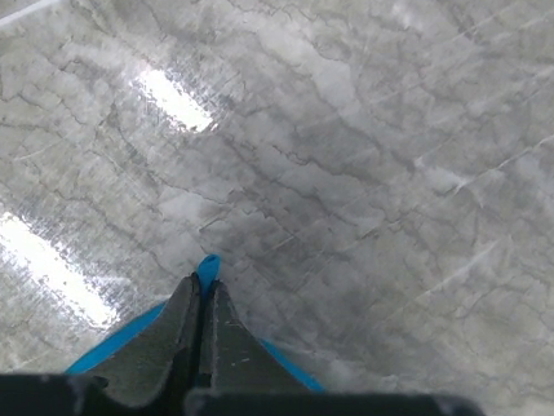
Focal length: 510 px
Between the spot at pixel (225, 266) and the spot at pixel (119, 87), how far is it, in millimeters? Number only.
61

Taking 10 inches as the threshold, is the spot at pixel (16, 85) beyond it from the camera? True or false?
False

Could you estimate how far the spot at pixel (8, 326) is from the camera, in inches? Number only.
5.9

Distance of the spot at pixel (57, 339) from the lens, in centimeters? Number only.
15.1

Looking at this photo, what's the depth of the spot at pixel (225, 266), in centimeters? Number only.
15.3

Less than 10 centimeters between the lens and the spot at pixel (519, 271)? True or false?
False

